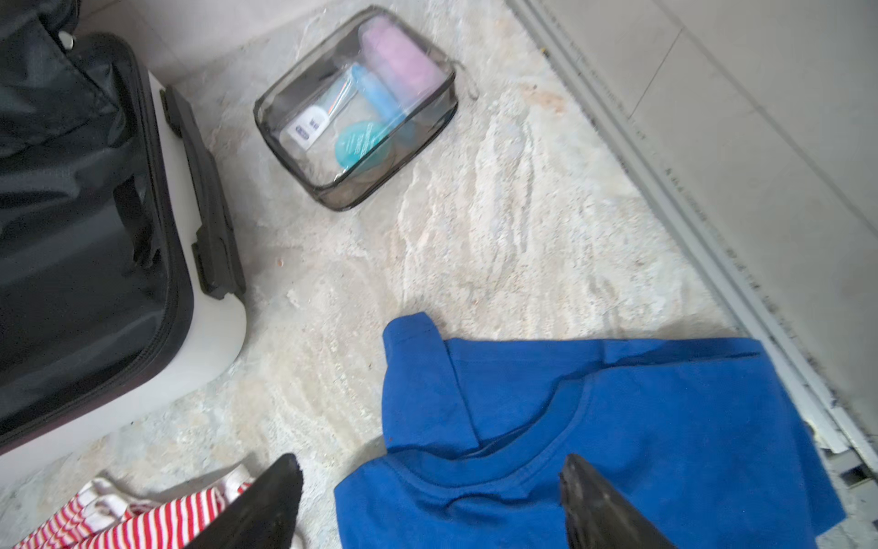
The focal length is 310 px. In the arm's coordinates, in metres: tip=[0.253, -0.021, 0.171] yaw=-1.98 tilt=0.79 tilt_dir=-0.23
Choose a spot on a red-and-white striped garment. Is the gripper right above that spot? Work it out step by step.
Red-and-white striped garment: pixel (105, 519)
Where the gripper would land: (456, 427)
Gap right in the image ≈ -0.319 m
Gap up in the image ≈ -0.075 m
Image right, in the arm's axes = (cos(yaw), sin(yaw)) = (cos(-1.98), sin(-1.98)) = (-0.398, -0.917)
Image up, in the arm's axes = (-sin(yaw), cos(yaw)) = (0.917, -0.398)
Move = gap right × image right + gap up × image up = -0.319 × (-0.398, -0.917) + (-0.075) × (0.917, -0.398) = (0.058, 0.322) m
New position = tip + move = (0.253, -0.021) + (0.058, 0.322) = (0.311, 0.301) m
Distance to move = √(0.058² + 0.322²) = 0.327 m
Lined up (within 0.02 m)? 0.327 ≥ 0.02, so no
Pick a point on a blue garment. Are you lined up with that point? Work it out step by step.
Blue garment: pixel (681, 418)
Where the gripper would land: (456, 427)
Gap right in the image ≈ 0.152 m
Gap up in the image ≈ 0.007 m
Image right, in the arm's axes = (cos(yaw), sin(yaw)) = (cos(-1.98), sin(-1.98)) = (-0.398, -0.917)
Image up, in the arm's axes = (-sin(yaw), cos(yaw)) = (0.917, -0.398)
Move = gap right × image right + gap up × image up = 0.152 × (-0.398, -0.917) + 0.007 × (0.917, -0.398) = (-0.054, -0.142) m
New position = tip + move = (0.253, -0.021) + (-0.054, -0.142) = (0.199, -0.163) m
Distance to move = √((-0.054)² + (-0.142)²) = 0.152 m
Lined up (within 0.02 m)? 0.152 ≥ 0.02, so no
